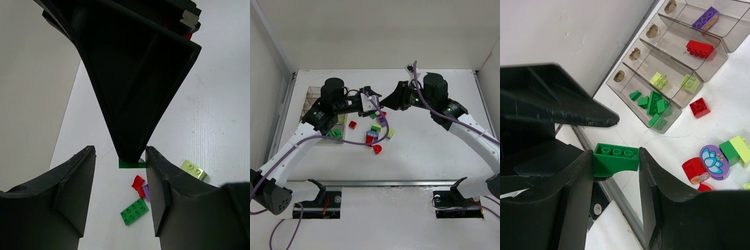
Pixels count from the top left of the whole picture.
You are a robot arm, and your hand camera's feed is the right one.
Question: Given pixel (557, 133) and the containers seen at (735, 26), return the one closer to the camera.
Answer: Should be the containers seen at (735, 26).

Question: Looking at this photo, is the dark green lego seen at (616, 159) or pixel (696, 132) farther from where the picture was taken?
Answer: Pixel (696, 132) sits farther back.

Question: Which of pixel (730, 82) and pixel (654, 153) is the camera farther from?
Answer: Pixel (654, 153), by depth.

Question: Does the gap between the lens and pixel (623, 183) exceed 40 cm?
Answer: Yes

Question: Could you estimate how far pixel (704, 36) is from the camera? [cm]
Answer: Its depth is about 46.2 cm.

